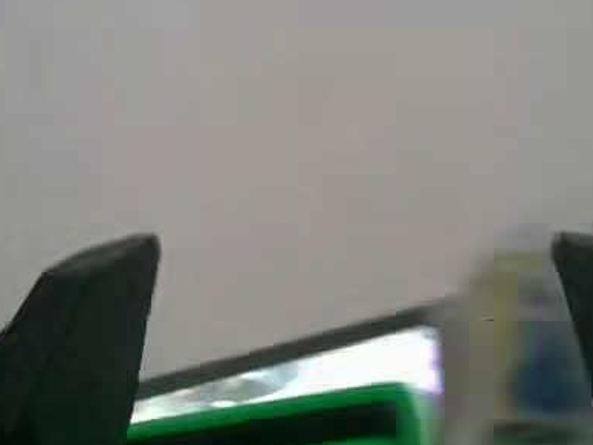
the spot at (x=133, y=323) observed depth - 89 millimeters.
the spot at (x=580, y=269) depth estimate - 97 millimeters.
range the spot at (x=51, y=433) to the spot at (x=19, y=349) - 10 millimeters.
